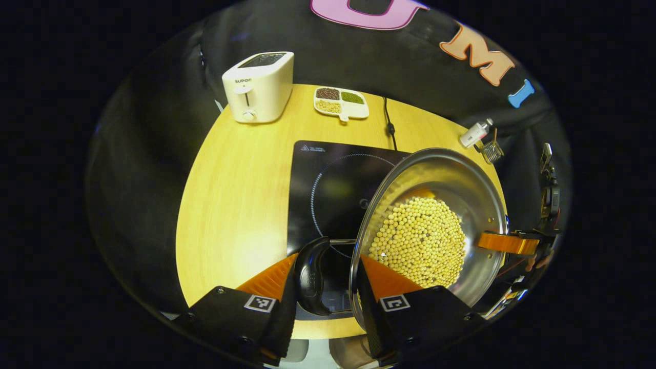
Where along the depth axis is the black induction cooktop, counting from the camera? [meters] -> 0.250
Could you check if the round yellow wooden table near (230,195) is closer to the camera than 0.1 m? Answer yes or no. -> No.
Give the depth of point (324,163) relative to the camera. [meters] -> 0.265
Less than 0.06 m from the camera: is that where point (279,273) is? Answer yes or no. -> No.
